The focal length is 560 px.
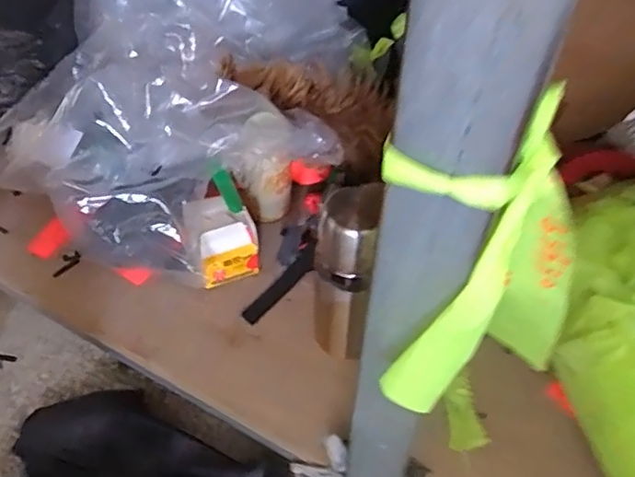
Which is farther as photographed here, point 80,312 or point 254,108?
point 80,312

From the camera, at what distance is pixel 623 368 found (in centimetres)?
42.0

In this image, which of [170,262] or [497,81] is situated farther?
[170,262]

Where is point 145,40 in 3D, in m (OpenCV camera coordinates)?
(-0.208, -0.241, 0.684)

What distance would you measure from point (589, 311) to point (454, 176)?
294mm

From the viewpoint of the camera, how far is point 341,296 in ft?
1.71

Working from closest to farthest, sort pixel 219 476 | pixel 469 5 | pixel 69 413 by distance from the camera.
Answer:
pixel 469 5, pixel 219 476, pixel 69 413

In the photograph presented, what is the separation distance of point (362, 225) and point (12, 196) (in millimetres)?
526

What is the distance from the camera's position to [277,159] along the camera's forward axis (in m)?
0.64

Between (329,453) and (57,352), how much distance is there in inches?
18.95

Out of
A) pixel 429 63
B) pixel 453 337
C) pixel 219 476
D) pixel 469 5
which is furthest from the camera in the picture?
pixel 219 476

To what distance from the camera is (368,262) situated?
48.3 centimetres

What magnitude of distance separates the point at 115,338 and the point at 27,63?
0.41m

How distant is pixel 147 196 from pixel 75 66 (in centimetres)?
20.7

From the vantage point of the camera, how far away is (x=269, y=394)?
0.57m

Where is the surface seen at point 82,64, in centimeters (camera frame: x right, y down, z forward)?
(-27.4, -20.2, 65.8)

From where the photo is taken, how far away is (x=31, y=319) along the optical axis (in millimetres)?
834

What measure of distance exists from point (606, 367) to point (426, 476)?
0.19 meters

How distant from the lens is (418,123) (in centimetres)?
20.7

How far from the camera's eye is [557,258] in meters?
0.28

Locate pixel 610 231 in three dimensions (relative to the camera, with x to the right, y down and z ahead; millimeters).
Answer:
(240, -6, 462)

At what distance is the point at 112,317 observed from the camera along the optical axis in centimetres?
63.3
